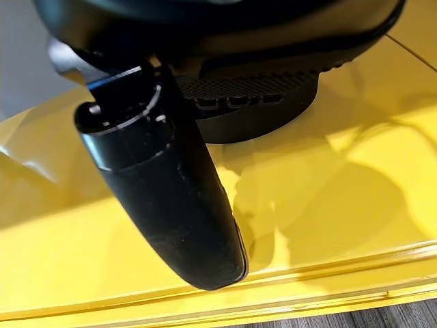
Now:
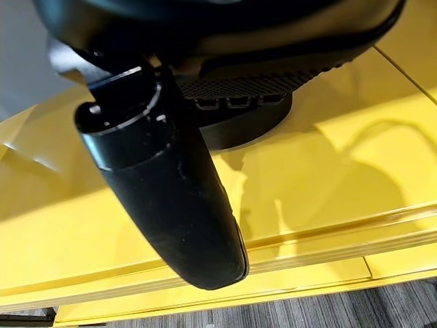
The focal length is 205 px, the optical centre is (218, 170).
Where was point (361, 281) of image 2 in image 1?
[375, 299]
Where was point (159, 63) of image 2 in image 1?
on the gripper
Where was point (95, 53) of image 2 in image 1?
on the gripper
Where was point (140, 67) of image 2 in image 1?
on the gripper
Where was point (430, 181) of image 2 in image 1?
out of view
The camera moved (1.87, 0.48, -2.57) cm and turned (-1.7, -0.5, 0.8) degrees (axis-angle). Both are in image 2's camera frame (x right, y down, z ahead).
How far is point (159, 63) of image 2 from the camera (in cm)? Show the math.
Same point in image 1: it moves with the camera, so can't triangulate
Depth ~ 5.3 cm
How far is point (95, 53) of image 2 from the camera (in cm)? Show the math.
Same point in image 1: it moves with the camera, so can't triangulate
Depth ~ 4.9 cm
